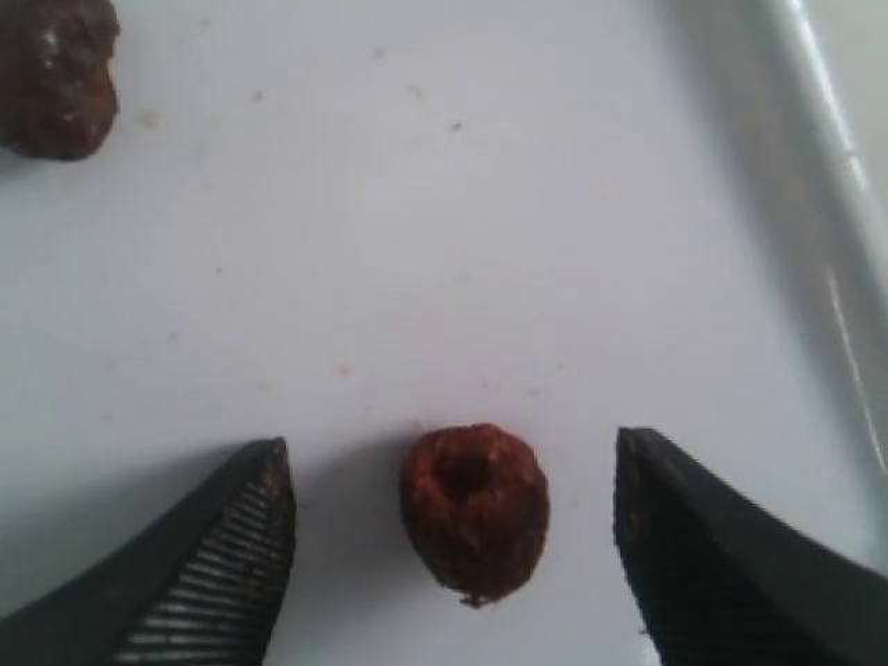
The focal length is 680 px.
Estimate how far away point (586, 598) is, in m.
0.145
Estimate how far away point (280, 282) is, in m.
0.115
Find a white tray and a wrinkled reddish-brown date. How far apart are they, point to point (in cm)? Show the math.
White tray: at (358, 225), depth ≈ 11.5 cm
Wrinkled reddish-brown date: at (473, 482), depth ≈ 10.9 cm
Difference in the image plane ≈ 4.6 cm
Depth difference = 11.5 − 10.9 = 0.6 cm
Distance = √(difference in the image plane² + depth difference²) = √(4.6² + 0.6²) = 4.6 cm
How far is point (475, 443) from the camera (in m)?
0.114
